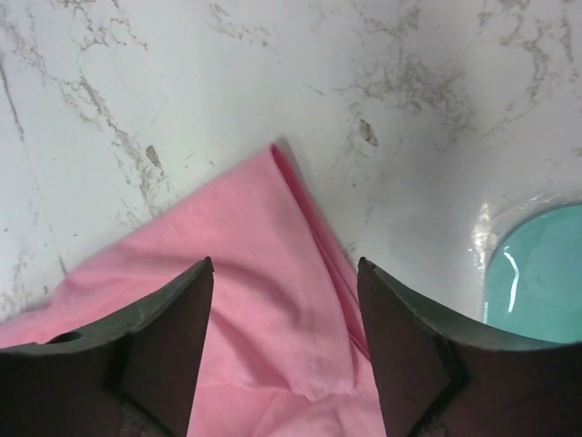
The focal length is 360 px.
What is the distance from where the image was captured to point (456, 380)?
0.207 ft

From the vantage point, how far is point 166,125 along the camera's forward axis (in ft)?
0.679

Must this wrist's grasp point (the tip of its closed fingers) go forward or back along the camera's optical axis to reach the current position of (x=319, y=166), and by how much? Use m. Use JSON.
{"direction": "forward", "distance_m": 0.028}

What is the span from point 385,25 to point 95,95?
17.8 centimetres

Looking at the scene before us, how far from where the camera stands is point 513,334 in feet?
0.247

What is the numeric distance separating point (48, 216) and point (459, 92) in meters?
0.277

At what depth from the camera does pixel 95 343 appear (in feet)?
0.223

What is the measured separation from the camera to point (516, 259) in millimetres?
151

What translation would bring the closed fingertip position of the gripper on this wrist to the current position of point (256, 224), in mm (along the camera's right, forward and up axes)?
(-16, 47, 18)

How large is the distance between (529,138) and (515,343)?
11.0 centimetres

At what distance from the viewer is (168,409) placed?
0.095 metres

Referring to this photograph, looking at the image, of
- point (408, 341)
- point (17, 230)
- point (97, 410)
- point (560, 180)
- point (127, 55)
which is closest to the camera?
point (97, 410)

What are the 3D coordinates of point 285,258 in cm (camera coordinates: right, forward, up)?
(-0.2, 19.3, -2.1)

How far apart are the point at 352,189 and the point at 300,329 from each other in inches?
3.24

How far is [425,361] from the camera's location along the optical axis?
0.077m

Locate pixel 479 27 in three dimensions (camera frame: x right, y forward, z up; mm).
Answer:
(77, 143, 78)

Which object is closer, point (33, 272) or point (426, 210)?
point (426, 210)

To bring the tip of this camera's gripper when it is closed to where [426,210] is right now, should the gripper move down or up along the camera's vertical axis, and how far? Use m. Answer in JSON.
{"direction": "up", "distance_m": 0.025}

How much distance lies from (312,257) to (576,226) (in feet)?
0.373

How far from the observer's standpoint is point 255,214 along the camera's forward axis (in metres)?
0.195

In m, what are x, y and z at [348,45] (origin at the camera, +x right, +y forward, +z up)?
(0.027, 0.163, 0.080)

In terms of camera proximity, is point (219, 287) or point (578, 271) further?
point (219, 287)

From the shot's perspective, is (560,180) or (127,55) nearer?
(560,180)

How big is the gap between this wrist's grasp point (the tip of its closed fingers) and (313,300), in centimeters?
5.0

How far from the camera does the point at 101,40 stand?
0.214 meters

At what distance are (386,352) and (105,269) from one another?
19.6 centimetres

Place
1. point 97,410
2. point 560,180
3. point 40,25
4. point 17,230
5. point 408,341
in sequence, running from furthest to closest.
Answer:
point 17,230 → point 40,25 → point 560,180 → point 408,341 → point 97,410
